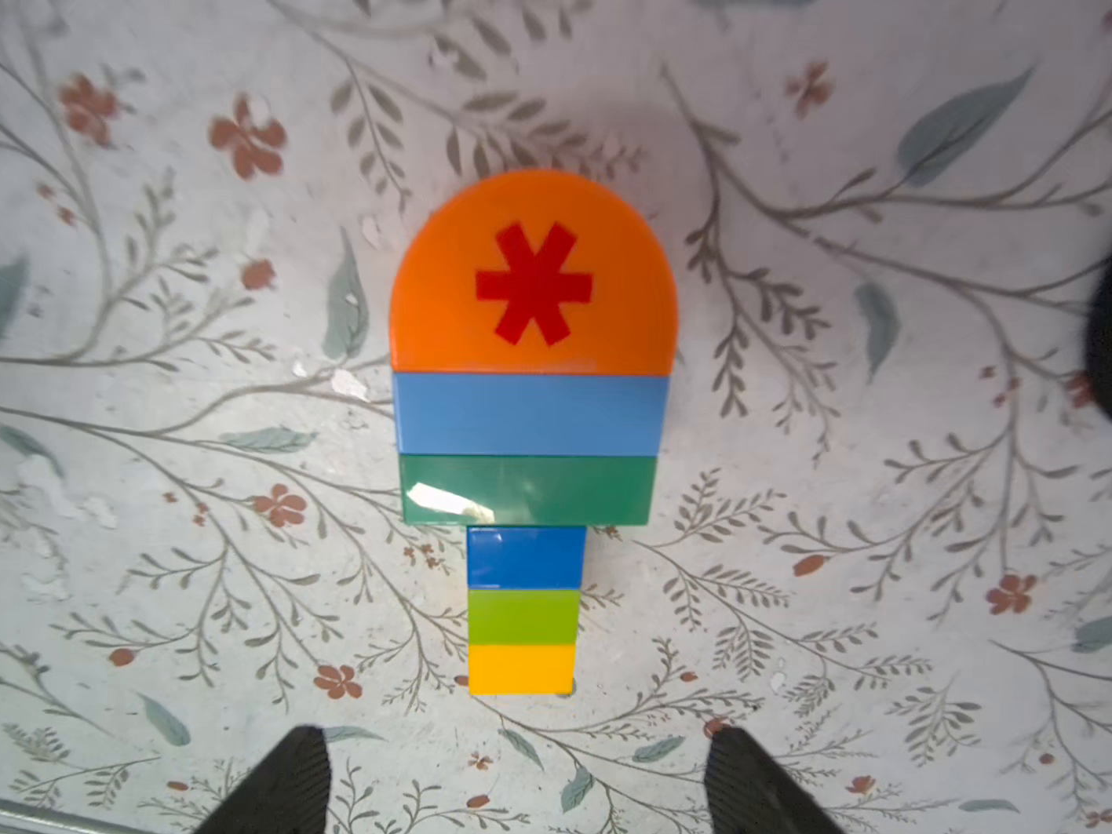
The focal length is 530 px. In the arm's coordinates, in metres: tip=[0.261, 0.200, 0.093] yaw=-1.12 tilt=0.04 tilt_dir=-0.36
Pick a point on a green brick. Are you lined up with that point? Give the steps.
Green brick: at (534, 492)
Where the gripper would land: (513, 572)
Error right in the picture ≈ 0.005 m
Error up in the picture ≈ 0.027 m
Picture right, in the arm's axes = (cos(yaw), sin(yaw)) = (cos(-1.12), sin(-1.12)) = (0.436, -0.900)
Picture up, in the arm's axes = (-sin(yaw), cos(yaw)) = (0.900, 0.436)
Move = error right × picture right + error up × picture up = 0.005 × (0.436, -0.900) + 0.027 × (0.900, 0.436) = (0.026, 0.007) m
Goal = tip + move = (0.261, 0.200) + (0.026, 0.007) = (0.287, 0.207) m
Length of the move = √(0.026² + 0.007²) = 0.027 m
Lined up (within 0.02 m)? 0.027 ≥ 0.02, so no
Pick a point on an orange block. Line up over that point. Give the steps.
Orange block: at (613, 335)
Where the gripper would land: (513, 572)
Error right in the picture ≈ 0.021 m
Error up in the picture ≈ 0.062 m
Picture right, in the arm's axes = (cos(yaw), sin(yaw)) = (cos(-1.12), sin(-1.12)) = (0.436, -0.900)
Picture up, in the arm's axes = (-sin(yaw), cos(yaw)) = (0.900, 0.436)
Move = error right × picture right + error up × picture up = 0.021 × (0.436, -0.900) + 0.062 × (0.900, 0.436) = (0.065, 0.008) m
Goal = tip + move = (0.261, 0.200) + (0.065, 0.008) = (0.326, 0.208) m
Length of the move = √(0.065² + 0.008²) = 0.065 m
Lined up already (within 0.02 m)? 0.065 ≥ 0.02, so no
